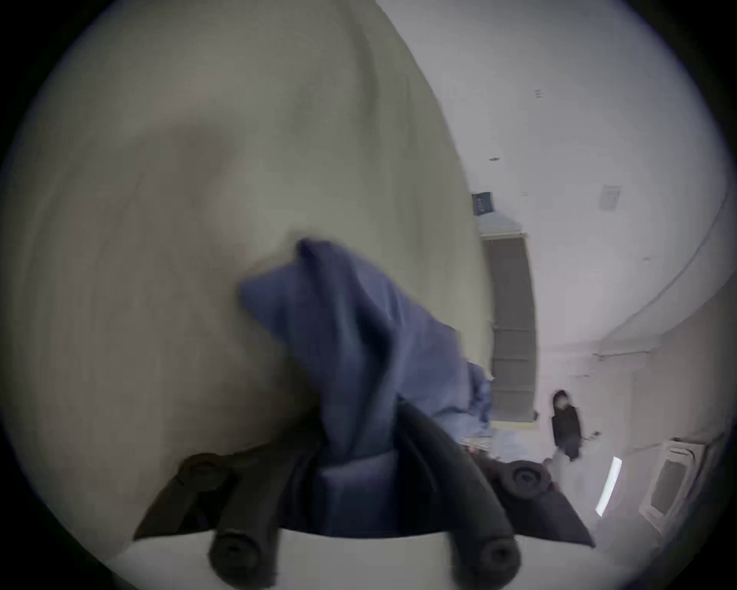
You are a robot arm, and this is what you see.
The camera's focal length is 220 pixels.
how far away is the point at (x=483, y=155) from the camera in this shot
approx. 83.9 cm

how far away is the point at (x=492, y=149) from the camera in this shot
approx. 79.1 cm

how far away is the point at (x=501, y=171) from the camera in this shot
approx. 89.1 cm

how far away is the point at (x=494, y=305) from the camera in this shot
approx. 108.9 cm

